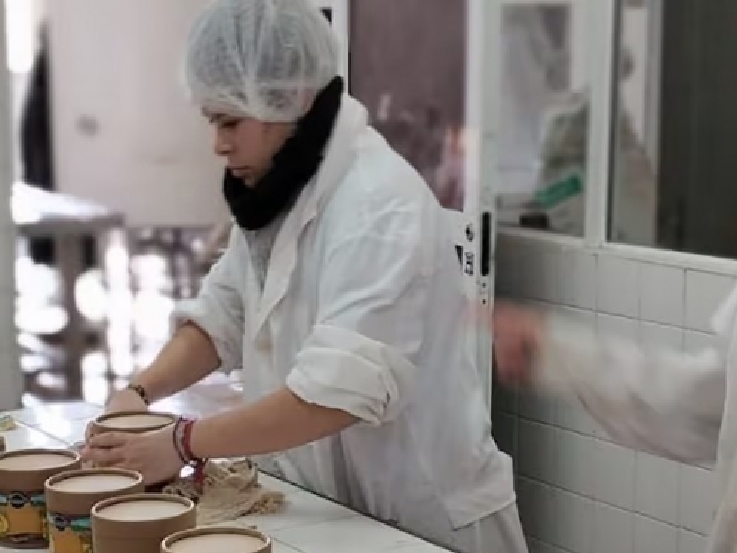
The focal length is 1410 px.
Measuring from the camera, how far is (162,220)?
6129 mm

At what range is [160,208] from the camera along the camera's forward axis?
616 cm

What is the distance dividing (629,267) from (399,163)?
1146mm

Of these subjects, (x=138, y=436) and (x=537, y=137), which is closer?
(x=138, y=436)

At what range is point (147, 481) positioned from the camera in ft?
6.13

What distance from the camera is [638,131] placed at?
3615mm

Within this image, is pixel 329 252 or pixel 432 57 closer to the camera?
pixel 329 252

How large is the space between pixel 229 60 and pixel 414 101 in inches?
66.0

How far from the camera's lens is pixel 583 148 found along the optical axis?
3402 millimetres

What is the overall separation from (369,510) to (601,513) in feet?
4.22

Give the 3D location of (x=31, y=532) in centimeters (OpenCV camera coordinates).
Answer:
(-42, 32, 176)

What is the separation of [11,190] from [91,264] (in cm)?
259

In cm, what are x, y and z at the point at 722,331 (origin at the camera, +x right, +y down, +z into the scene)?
(45, 7, 180)

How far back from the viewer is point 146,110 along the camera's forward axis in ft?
20.9

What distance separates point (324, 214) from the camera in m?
2.12

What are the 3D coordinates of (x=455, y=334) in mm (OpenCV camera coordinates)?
(135, 89, 2180)

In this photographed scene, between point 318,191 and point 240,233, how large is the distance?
25 centimetres

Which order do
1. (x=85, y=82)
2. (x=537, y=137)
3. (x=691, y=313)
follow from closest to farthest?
(x=691, y=313), (x=537, y=137), (x=85, y=82)

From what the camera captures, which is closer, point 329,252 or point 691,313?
point 329,252

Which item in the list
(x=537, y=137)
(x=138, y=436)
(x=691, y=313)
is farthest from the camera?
(x=537, y=137)

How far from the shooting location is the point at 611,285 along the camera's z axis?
10.5 feet

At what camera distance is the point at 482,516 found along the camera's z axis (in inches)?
85.3

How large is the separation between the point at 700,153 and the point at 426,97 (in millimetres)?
740
